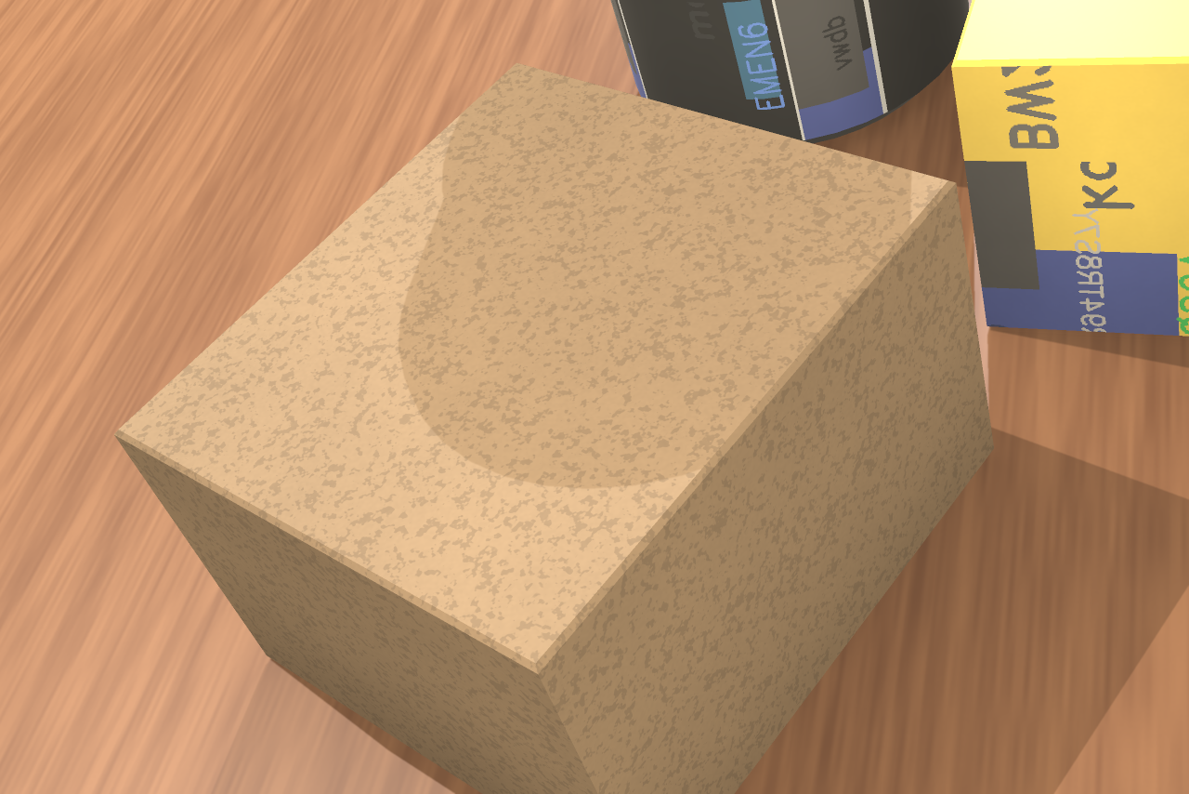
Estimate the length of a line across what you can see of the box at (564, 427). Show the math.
Physical size ≈ 12.1 cm
Edge pixels: (352, 710), (783, 136)
Size in pixels = √((783 - 352)² + (710 - 136)²) = 718 px
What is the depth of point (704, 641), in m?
0.239
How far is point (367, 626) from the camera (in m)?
0.246
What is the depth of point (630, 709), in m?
0.229
